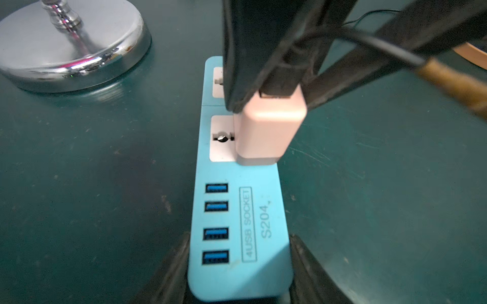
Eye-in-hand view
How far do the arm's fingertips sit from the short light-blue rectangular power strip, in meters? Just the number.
0.02

